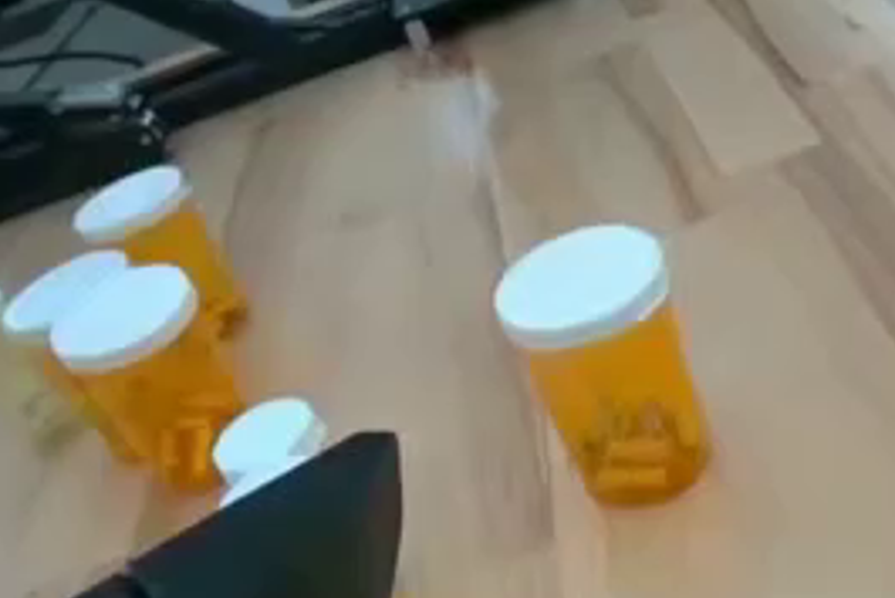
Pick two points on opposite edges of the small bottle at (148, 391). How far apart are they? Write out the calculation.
Real size ~ 4.3 cm
Edge pixels: (109, 423), (215, 339)
Apparent size = sqrt((215 - 109)**2 + (423 - 339)**2) = 135 px
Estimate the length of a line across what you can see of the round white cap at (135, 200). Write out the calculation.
Real size ~ 4.2 cm
Edge pixels: (80, 229), (183, 177)
Apparent size = sqrt((183 - 80)**2 + (229 - 177)**2) = 115 px
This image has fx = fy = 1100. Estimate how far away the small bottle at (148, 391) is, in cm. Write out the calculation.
Depth = focal length * real size / apparent size = 1100 * 4.3 / 135 = 35.0 cm
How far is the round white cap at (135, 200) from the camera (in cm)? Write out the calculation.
Depth = focal length * real size / apparent size = 1100 * 4.2 / 115 = 40.2 cm
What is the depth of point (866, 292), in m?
0.347
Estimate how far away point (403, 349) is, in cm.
40.3
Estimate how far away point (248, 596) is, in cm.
7.1
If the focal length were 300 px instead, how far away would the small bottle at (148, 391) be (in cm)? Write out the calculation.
Depth = focal length * real size / apparent size = 300 * 4.3 / 135 = 9.6 cm
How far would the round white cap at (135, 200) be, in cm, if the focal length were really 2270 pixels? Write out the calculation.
Depth = focal length * real size / apparent size = 2270 * 4.2 / 115 = 82.9 cm
